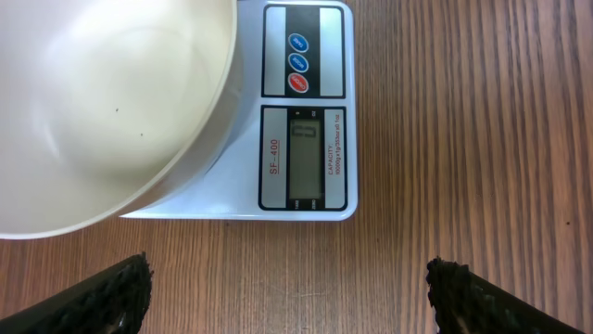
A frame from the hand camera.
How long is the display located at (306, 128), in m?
I'd guess 0.052 metres.

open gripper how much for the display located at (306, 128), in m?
Around 0.020 metres across.

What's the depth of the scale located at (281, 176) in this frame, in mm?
About 192 millimetres from the camera.

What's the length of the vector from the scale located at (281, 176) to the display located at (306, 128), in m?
It's about 0.035 metres.

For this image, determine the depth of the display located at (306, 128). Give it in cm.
The camera is 19.6 centimetres from the display located at (306, 128).

